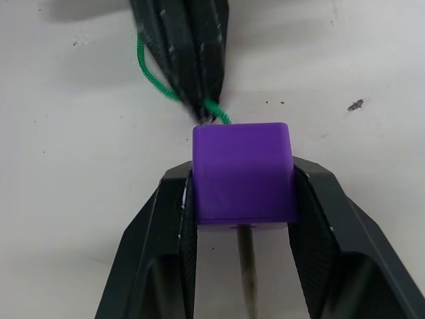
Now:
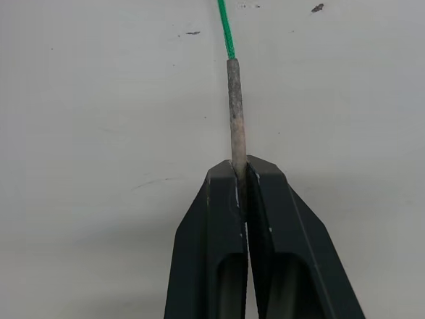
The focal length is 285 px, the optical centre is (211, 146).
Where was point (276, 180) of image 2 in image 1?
on the gripper
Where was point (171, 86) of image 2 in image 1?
hidden
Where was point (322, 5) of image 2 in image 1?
[361, 101]
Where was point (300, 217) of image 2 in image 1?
on the gripper
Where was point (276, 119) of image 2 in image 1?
hidden
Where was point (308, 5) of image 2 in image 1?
[343, 100]
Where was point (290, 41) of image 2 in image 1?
[321, 148]
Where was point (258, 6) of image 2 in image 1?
[282, 102]
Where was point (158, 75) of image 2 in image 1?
hidden
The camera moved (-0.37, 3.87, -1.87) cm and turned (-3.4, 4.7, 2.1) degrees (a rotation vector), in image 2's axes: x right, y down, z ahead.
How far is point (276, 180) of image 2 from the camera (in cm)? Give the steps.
Match in image 1: it moves with the camera, so can't triangulate
Depth by eye ≈ 7.5 cm
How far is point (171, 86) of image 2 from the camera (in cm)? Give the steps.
Match in image 1: hidden, so can't triangulate
Depth by eye ≈ 11.8 cm
